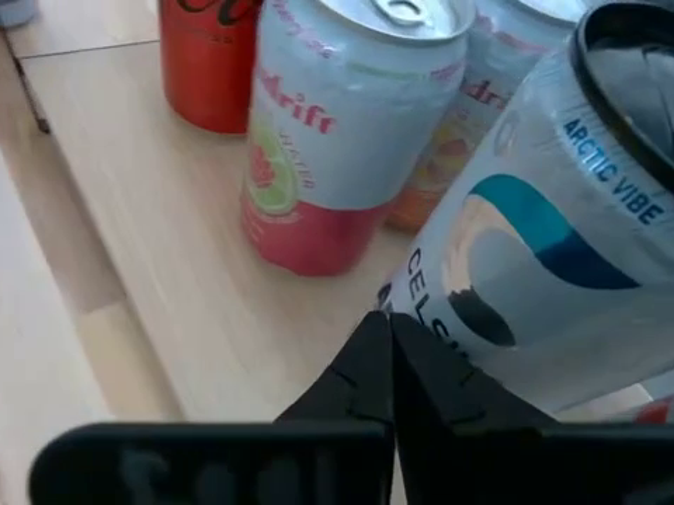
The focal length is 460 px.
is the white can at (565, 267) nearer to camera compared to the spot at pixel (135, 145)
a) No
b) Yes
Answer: b) Yes
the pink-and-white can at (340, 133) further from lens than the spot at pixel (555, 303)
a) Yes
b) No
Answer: a) Yes
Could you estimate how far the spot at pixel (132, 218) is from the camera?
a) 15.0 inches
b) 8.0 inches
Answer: b) 8.0 inches
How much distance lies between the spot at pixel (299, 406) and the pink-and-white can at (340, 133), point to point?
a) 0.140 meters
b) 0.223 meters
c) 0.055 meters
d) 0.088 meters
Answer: d) 0.088 meters
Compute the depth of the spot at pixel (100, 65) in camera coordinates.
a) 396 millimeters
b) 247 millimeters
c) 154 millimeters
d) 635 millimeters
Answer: b) 247 millimeters
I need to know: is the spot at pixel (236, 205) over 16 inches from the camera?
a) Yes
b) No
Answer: b) No
